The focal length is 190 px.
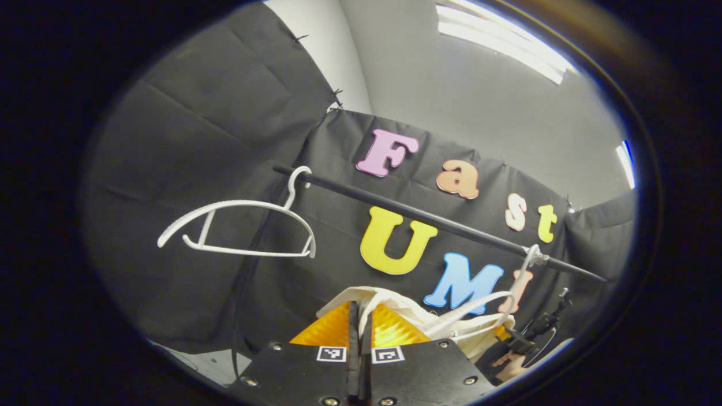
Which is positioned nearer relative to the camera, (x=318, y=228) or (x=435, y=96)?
(x=318, y=228)

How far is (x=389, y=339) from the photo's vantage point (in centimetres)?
7.3

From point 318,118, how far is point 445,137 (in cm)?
80.0

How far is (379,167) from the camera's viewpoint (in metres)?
0.94

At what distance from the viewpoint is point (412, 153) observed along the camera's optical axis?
0.94 m

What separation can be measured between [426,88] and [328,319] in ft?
7.21

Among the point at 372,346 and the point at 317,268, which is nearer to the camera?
the point at 372,346

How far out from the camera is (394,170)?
926mm

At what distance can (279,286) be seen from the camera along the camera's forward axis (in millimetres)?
786

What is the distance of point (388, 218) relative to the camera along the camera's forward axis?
825 millimetres

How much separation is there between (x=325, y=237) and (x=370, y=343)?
79.4 cm

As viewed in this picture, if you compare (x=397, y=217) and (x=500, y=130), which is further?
(x=500, y=130)

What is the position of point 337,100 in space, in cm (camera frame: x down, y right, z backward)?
(-85.3, -16.6, -114.8)

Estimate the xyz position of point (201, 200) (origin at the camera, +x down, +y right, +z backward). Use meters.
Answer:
(-0.022, -0.686, -0.575)

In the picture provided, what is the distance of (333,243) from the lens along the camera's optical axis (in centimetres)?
82.6

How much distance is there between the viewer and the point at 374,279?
748 millimetres

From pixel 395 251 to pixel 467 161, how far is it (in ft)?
2.23
